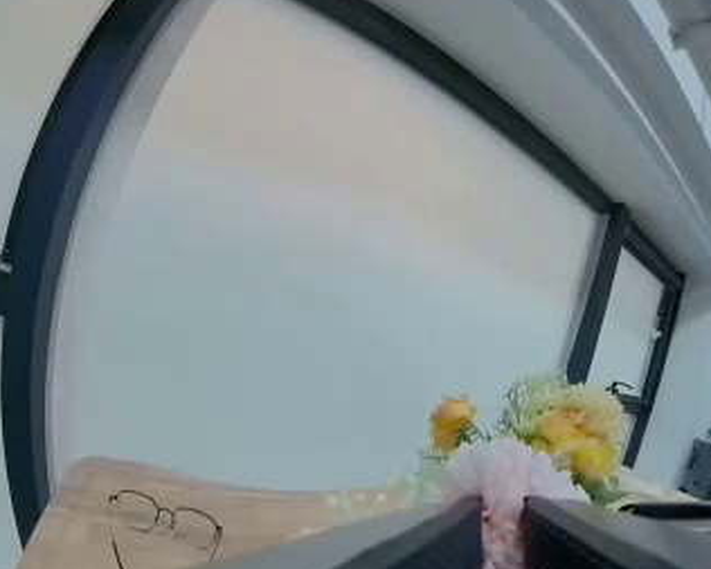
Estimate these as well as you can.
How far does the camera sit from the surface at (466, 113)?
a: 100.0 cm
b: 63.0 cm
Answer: a
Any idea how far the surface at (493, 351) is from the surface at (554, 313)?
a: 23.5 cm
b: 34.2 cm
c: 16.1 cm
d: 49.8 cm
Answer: b
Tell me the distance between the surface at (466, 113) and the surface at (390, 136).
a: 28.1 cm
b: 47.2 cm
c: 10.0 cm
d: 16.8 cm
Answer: a
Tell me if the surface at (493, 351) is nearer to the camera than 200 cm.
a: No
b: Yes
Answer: b
